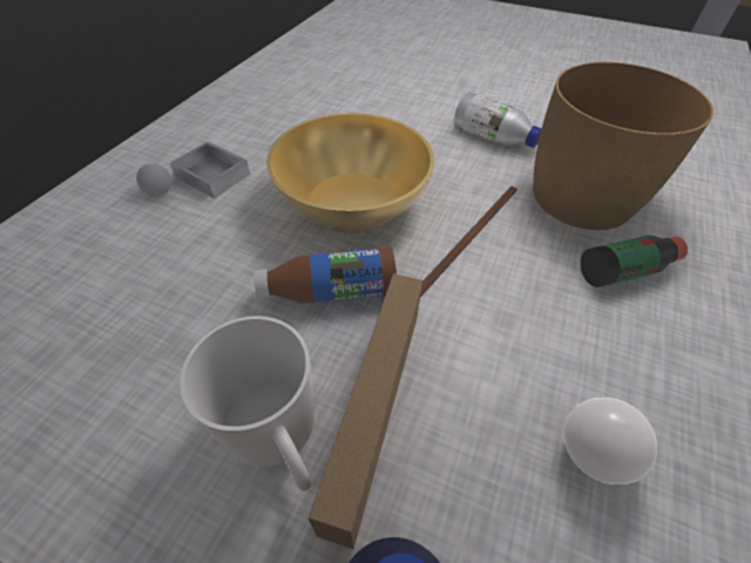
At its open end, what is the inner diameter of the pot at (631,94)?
16.2 cm
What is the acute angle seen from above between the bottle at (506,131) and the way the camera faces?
52°
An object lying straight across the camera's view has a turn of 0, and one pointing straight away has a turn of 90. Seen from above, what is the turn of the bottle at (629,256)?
16°
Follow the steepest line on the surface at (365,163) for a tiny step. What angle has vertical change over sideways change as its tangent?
51°
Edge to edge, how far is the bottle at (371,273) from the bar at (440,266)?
1.4 cm
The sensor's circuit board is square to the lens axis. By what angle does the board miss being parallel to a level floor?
40°
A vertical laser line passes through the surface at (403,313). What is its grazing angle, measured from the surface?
90°
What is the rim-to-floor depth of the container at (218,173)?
1.9 cm
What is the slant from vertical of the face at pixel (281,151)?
18°
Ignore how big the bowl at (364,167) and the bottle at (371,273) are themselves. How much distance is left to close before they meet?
3.5 cm
